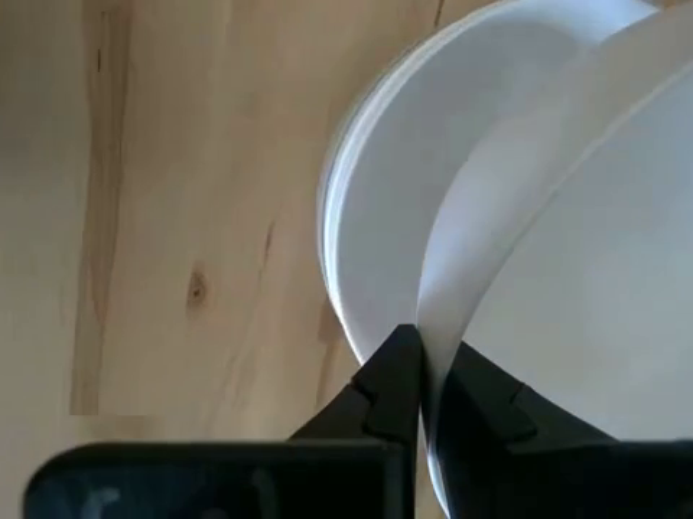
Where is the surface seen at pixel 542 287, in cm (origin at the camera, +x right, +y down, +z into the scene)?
(5.1, 0.7, 11.8)

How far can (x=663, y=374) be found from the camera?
0.437 feet

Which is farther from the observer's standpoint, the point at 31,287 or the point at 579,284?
the point at 31,287

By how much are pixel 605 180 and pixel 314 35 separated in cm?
13.9

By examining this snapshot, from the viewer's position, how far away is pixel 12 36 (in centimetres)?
17.4

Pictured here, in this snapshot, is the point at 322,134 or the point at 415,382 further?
the point at 322,134

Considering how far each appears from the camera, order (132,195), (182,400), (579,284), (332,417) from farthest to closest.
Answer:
(182,400) → (132,195) → (579,284) → (332,417)

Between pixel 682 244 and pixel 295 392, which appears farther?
pixel 295 392

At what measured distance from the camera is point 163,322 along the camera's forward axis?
221 mm

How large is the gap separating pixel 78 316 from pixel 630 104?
21.9cm

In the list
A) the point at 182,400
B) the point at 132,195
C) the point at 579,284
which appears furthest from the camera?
the point at 182,400

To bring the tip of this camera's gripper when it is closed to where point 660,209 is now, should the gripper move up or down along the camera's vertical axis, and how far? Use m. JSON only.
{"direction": "up", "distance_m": 0.034}

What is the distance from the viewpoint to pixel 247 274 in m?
0.224

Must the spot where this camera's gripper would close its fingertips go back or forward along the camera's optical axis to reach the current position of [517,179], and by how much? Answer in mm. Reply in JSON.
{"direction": "back", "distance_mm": 22}

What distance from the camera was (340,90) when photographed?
20.7cm

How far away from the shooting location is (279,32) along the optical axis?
7.65 inches

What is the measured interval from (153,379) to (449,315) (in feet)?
0.605

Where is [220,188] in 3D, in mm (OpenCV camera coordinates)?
(-54, -31, 208)

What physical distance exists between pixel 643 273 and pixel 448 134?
0.095 m

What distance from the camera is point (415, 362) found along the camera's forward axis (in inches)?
3.29

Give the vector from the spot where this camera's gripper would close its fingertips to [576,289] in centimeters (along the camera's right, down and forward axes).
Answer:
(4.4, -1.3, 1.2)

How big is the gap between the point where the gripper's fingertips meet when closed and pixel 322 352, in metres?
0.145

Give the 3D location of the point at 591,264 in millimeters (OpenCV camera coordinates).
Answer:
(65, 1, 119)

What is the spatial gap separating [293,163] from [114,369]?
126 millimetres

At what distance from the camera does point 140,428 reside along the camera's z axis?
235mm

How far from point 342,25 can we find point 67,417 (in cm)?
21.6

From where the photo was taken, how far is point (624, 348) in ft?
0.430
